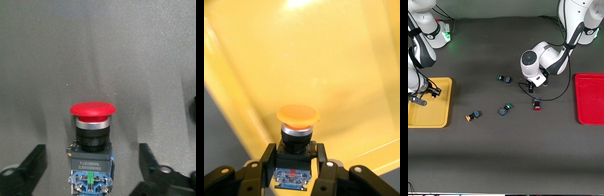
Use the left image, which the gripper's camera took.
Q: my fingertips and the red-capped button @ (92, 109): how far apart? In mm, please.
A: Approximately 56 mm.
